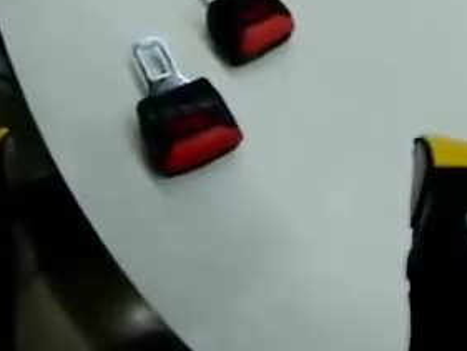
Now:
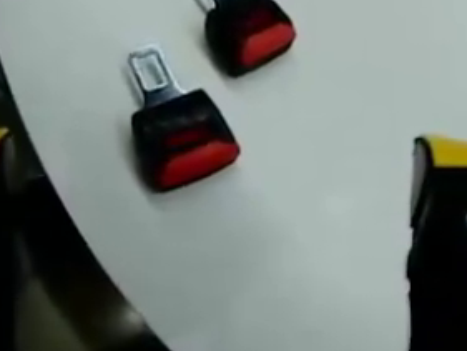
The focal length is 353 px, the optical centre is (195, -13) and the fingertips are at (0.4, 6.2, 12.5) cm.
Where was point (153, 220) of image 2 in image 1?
[160, 205]
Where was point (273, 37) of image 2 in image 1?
[272, 28]
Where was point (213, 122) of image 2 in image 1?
[216, 109]
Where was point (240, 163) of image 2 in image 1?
[243, 149]
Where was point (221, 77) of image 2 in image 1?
[223, 66]
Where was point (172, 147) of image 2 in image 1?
[176, 132]
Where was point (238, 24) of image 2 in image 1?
[238, 15]
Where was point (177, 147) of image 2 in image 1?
[181, 133]
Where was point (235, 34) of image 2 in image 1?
[235, 25]
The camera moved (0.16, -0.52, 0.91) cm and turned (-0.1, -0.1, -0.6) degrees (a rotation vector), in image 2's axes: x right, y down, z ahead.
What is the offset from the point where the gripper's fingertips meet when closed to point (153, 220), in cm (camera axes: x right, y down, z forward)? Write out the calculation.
In image 1: (160, 205)
Lens distortion: too large to triangulate
Depth by eye: about 16.6 cm
Right of the camera: about -2.3 cm
Down from the camera: about 13.0 cm
From the fingertips = (right, down, depth) - fingertips = (-2.3, 13.0, 16.6) - (0.4, 6.2, 12.5) = (-2.7, 6.8, 4.1) cm
Would the fingertips close on that exact spot? no
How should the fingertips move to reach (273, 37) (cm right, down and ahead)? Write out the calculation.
In image 1: (272, 28)
Lens distortion: small
With the camera's turn undone = (272, 28) rotated by (0.1, 0.1, 0.6) degrees = (272, 28)
Disparity in y = 28 - 37 = -9 px, too small to triangulate
Depth by eye: about 22.7 cm
Right of the camera = (x - centre x) * depth / focal length = (273 - 195) * 22.7 / 353 = 5.0 cm
Down from the camera = (y - centre y) * depth / focal length = (37 - (-13)) * 22.7 / 353 = 3.2 cm
From the fingertips = (right, down, depth) - fingertips = (5.0, 3.2, 22.7) - (0.4, 6.2, 12.5) = (4.6, -3.0, 10.2) cm
Would the fingertips close on that exact spot? no
